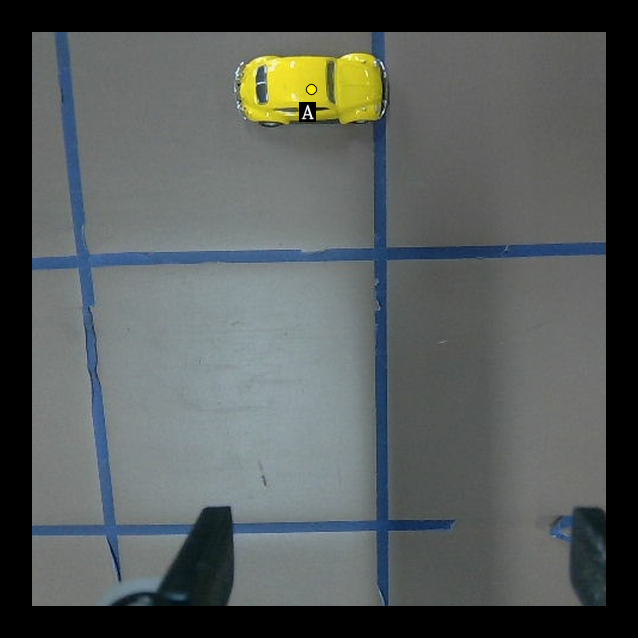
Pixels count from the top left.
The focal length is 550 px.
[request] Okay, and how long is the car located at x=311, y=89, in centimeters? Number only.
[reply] 11.3
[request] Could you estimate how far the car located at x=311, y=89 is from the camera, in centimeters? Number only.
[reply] 39.9
